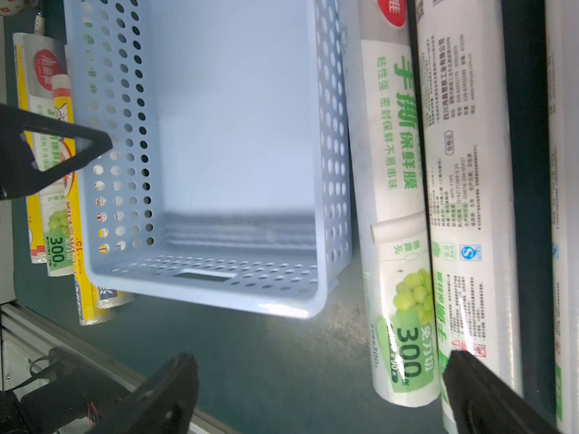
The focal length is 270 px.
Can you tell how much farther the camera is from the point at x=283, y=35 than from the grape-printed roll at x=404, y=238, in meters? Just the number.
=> 0.076
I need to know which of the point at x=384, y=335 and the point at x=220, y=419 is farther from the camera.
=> point at x=220, y=419
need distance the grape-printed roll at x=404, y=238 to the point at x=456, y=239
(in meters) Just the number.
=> 0.031
